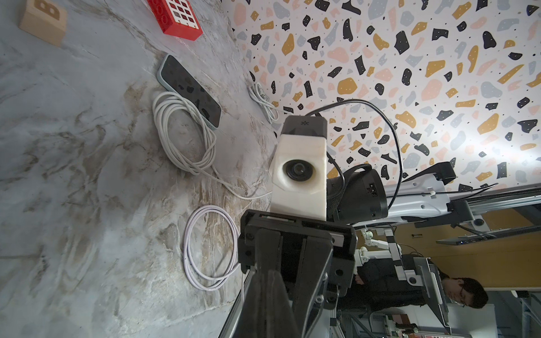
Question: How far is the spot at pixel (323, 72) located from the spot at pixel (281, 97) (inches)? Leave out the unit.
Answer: 7.0

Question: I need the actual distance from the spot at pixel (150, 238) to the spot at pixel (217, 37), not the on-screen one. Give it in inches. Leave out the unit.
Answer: 21.9

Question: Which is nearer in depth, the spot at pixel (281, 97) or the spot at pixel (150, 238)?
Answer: spot at pixel (150, 238)

